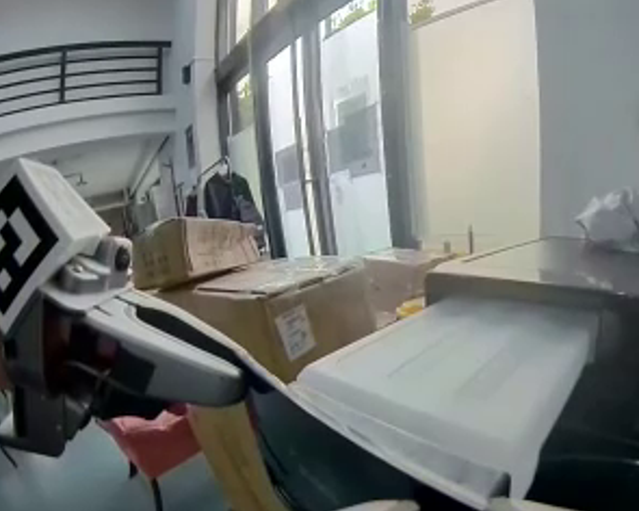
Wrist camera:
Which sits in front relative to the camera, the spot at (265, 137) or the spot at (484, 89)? the spot at (484, 89)
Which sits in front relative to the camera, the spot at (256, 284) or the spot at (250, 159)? the spot at (256, 284)
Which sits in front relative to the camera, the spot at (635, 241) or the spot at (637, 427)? the spot at (637, 427)
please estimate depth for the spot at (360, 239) approx. 2.33 meters
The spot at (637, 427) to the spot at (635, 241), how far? approx. 0.34 meters
